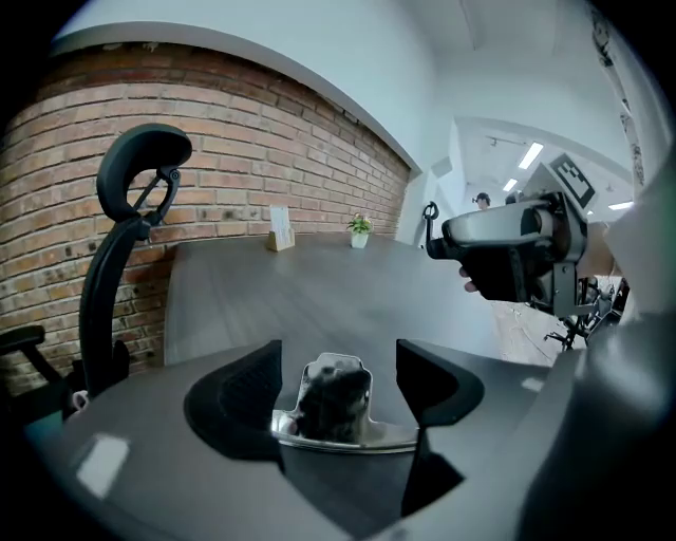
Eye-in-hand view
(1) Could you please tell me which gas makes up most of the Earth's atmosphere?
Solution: Nitrogen
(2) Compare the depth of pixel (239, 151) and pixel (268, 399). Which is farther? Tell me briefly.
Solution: That's pixel (239, 151).
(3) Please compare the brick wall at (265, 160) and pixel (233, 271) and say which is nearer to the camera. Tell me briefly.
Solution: Pixel (233, 271), it seems.
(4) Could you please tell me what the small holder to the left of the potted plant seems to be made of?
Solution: It seems to be made of light-coloured wood.
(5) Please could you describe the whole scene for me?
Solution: A wide fisheye view looks along a dark table in a bright indoor room, with black gripper jaws and a shiny reflective piece in the foreground. A brick wall runs along the left, with a black chair's headrest in front of it, and a small plant and a holder sit towards the far end of the table. On the right there is another mechanical device with a black and white square marker, and part of a person is visible behind it.
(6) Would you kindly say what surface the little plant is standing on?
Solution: It is standing on a large, dark grey tabletop.
